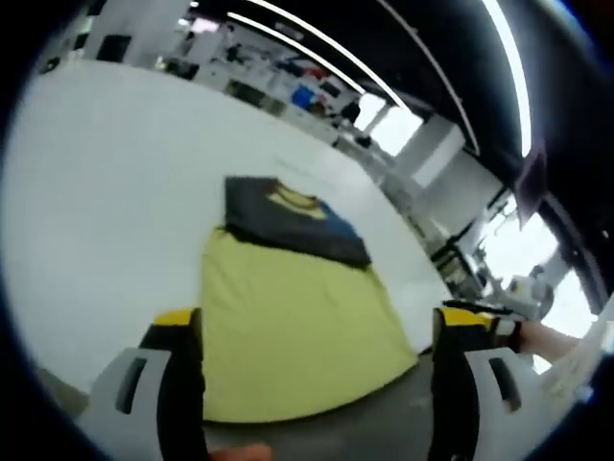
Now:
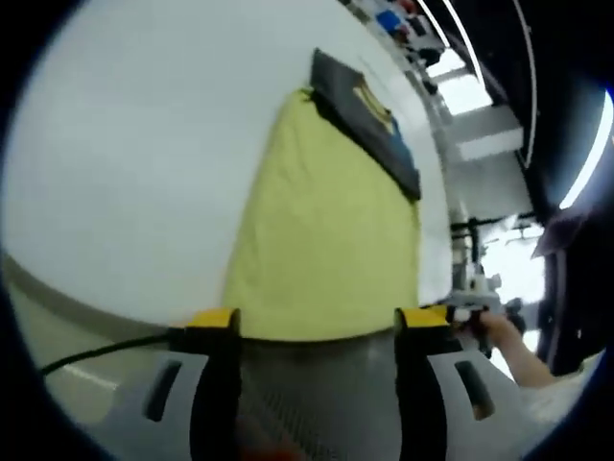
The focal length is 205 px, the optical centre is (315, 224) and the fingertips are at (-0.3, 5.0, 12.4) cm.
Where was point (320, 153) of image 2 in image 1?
[247, 274]
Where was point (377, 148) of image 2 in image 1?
[306, 242]
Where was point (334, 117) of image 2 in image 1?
[253, 238]
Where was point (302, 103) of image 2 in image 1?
[220, 238]
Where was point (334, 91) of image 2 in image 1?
[247, 214]
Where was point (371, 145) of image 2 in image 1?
[299, 243]
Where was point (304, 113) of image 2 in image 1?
[224, 246]
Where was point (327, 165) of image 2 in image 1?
[256, 282]
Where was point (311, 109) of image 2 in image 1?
[229, 239]
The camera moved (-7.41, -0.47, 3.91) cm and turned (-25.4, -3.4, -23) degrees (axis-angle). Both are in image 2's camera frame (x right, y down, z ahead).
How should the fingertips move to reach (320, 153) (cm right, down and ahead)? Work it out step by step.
In image 1: (247, 274)
Lens distortion: too large to triangulate
Depth: about 20.6 cm
Right of the camera: about 0.6 cm
Down from the camera: about -7.5 cm
Offset = (right, down, depth) - fingertips = (0.6, -7.5, 20.6) - (-0.3, 5.0, 12.4) = (0.9, -12.5, 8.2) cm
Between the fingers? no
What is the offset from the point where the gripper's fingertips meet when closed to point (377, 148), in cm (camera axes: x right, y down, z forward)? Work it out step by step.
In image 1: (306, 242)
Lens distortion: too large to triangulate
Depth: about 29.9 cm
Right of the camera: about 9.8 cm
Down from the camera: about -12.1 cm
Offset = (right, down, depth) - fingertips = (9.8, -12.1, 29.9) - (-0.3, 5.0, 12.4) = (10.1, -17.1, 17.5) cm
Between the fingers? no
